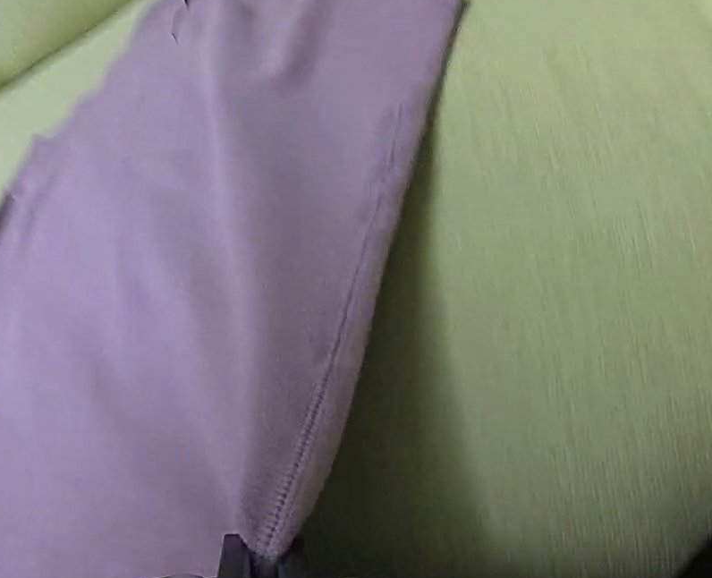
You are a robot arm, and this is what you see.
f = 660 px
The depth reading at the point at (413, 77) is 292 millimetres.
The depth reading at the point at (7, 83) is 800 millimetres.
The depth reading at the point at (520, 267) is 209 millimetres.
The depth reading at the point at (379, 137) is 261 millimetres.
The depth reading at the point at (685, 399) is 158 millimetres.
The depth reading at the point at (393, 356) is 210 millimetres.
